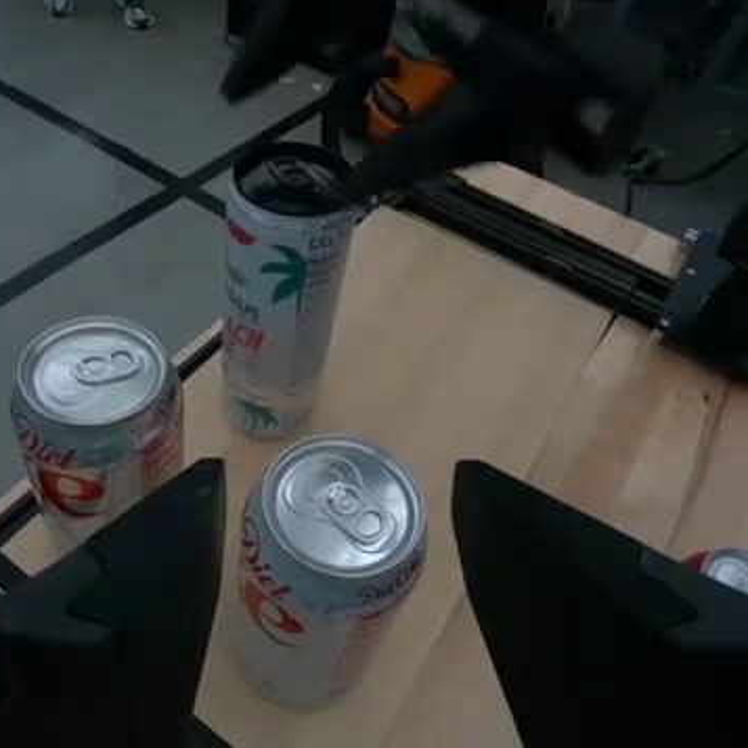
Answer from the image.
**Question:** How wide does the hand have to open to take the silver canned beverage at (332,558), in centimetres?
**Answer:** 5.9 centimetres.

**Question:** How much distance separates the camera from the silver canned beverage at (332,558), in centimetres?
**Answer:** 21.0 centimetres.

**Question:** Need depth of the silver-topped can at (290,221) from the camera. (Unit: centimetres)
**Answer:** 26.7 centimetres.

